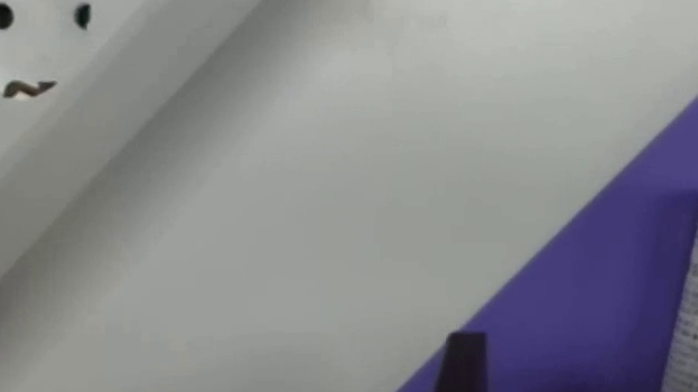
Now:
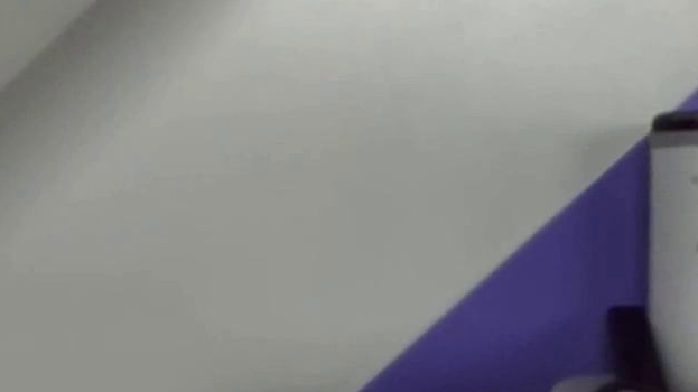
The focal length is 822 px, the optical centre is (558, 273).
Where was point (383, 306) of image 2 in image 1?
[391, 343]
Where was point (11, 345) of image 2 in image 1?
[103, 390]
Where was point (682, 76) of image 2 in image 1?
[616, 148]
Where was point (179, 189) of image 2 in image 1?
[225, 261]
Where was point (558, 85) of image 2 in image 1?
[518, 162]
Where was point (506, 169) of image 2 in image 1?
[481, 230]
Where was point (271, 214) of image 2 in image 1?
[298, 276]
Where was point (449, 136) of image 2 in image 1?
[434, 207]
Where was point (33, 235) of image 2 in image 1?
[114, 304]
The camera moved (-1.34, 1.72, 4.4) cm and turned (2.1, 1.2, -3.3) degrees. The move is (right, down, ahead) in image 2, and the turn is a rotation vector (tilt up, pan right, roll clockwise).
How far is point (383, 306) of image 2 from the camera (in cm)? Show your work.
Match in image 1: (391, 343)
Lens distortion: small
Without the rotation = (391, 343) rotated by (-2.1, -1.2, 3.3) degrees = (368, 364)
Parallax in y = 364 - 306 = 58 px
Pixels from centre = 364 - 273 = 91 px
Depth = (focal length × move down - pixels from centre × move ahead) / parallax = (822 × 1.72 - 91 × 4.4) / 58 = (1413.84 - 400.4) / 58 = 1013.44 / 58 = 17.5 cm
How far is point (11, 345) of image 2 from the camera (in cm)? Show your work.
Match in image 1: (103, 390)
Lens distortion: small
Without the rotation = (103, 390) rotated by (-2.1, -1.2, 3.3) degrees = (71, 395)
Parallax in x = 71 - 11 = 60 px
Pixels from centre = 71 - 558 = -487 px
Depth = (focal length × move right - pixels from centre × move ahead) / parallax = (822 × (-1.34) - (-487) × 4.4) / 60 = (-1101.48 - (-2142.8)) / 60 = 1041.32 / 60 = 17.4 cm
